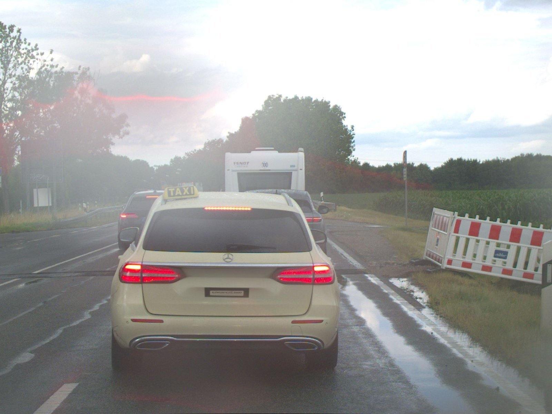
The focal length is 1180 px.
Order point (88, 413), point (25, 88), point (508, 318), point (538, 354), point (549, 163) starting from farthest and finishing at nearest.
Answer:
point (25, 88)
point (508, 318)
point (549, 163)
point (538, 354)
point (88, 413)

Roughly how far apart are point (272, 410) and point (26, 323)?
5705 millimetres

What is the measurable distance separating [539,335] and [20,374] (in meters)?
4.87

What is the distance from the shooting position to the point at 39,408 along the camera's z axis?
8.20 metres

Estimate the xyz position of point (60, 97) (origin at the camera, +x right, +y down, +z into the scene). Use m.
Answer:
(-12.99, -6.56, 71.02)

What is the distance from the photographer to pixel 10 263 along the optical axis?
2538 centimetres

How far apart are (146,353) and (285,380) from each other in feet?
3.37

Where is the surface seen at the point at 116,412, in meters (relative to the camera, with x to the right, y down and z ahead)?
(-1.12, 1.44, 8.34)

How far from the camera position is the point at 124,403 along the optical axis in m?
8.34

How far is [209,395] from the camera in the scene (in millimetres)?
8506

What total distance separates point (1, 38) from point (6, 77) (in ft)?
12.4

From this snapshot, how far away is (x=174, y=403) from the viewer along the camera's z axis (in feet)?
27.6

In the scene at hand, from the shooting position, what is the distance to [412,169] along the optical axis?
43242 millimetres

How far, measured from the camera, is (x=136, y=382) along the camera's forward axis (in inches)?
349

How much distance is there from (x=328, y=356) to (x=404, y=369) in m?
1.58

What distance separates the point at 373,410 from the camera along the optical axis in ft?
26.9

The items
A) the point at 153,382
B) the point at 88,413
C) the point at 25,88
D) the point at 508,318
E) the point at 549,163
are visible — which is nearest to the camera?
the point at 88,413

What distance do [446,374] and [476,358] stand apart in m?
1.00

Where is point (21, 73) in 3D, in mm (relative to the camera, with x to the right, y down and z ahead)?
(-15661, -8153, 72563)

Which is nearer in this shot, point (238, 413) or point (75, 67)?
point (238, 413)

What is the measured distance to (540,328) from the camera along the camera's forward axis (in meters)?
11.6

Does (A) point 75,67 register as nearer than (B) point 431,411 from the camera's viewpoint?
No

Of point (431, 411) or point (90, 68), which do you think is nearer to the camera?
point (431, 411)
